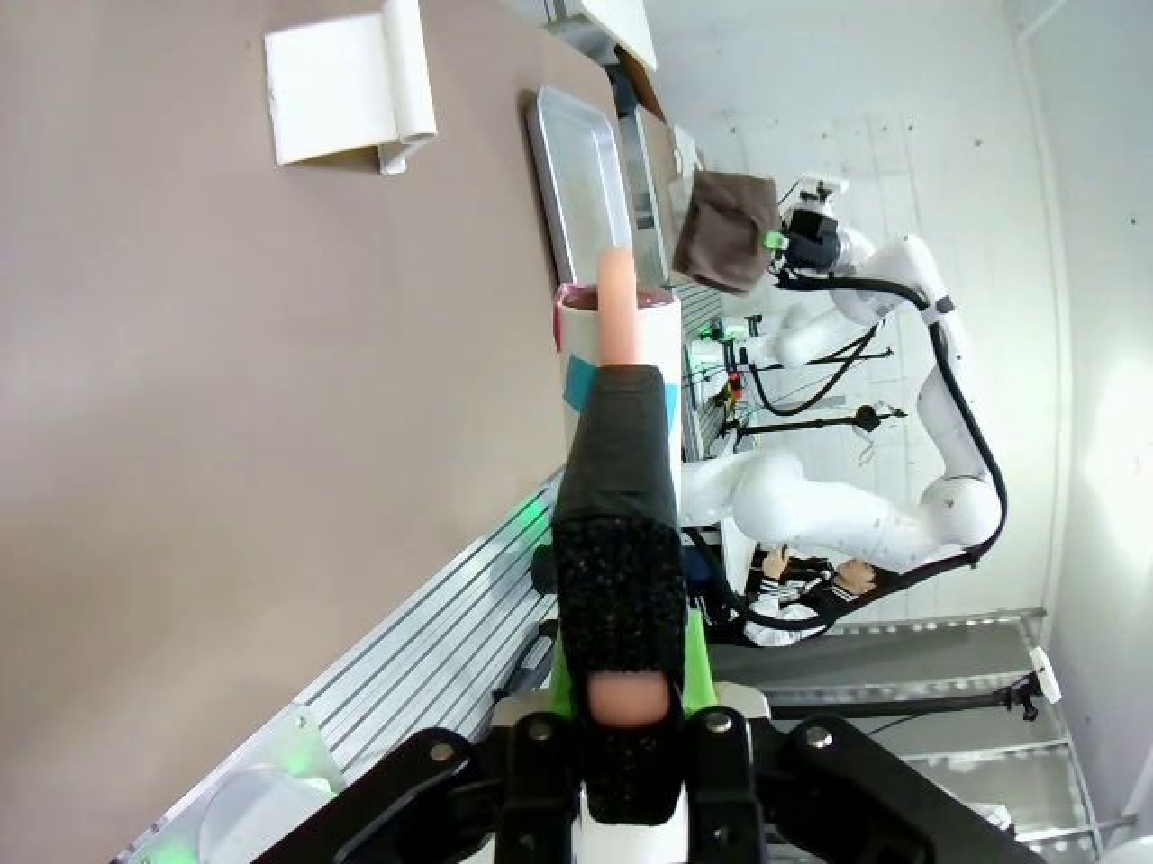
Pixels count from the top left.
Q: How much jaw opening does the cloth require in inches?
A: That'd be about 4.3 in.
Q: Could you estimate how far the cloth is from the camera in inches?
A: It's about 31.6 in away.
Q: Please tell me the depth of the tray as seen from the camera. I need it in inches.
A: 36.2 in or so.
